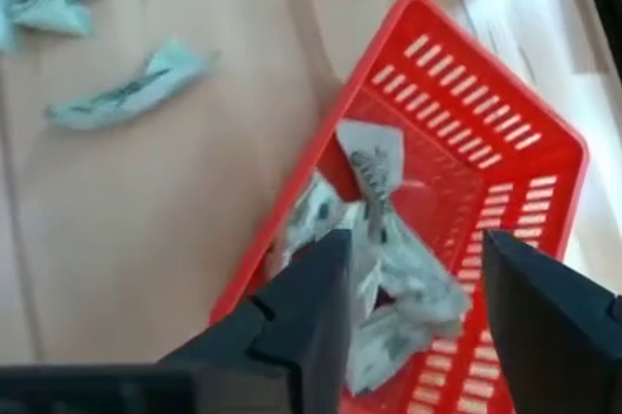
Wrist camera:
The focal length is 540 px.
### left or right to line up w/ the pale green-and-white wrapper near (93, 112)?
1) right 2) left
2)

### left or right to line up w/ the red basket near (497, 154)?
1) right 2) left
1)

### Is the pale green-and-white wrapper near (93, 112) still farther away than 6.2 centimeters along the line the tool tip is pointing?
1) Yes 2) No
1)

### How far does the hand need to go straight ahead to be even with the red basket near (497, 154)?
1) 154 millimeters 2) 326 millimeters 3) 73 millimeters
1)

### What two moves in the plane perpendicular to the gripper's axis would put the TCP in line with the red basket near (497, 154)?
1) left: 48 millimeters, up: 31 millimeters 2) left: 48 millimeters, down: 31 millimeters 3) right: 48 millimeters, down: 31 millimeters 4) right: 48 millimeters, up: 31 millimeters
3)

